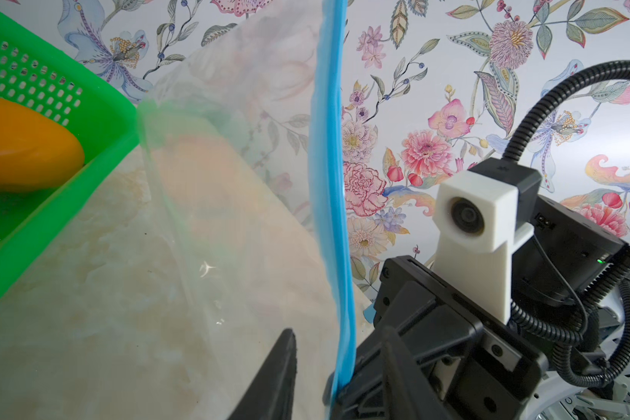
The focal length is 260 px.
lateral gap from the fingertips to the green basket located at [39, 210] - 18.0 cm to the left
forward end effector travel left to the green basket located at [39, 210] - 7.2 cm
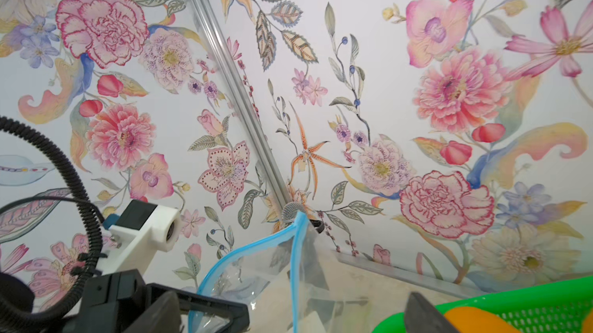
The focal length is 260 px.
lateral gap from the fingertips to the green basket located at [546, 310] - 30.7 cm to the right
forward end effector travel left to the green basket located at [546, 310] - 15.3 cm
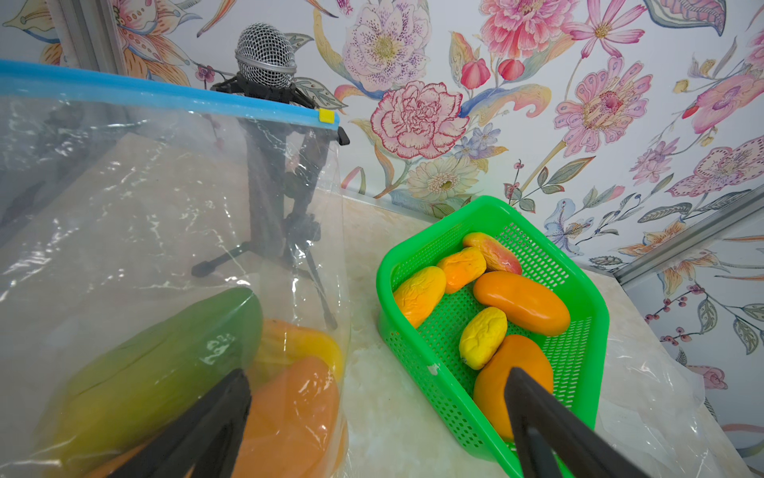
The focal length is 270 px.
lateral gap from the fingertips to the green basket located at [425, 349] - 4.4 cm to the right
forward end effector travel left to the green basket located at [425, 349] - 11.5 cm
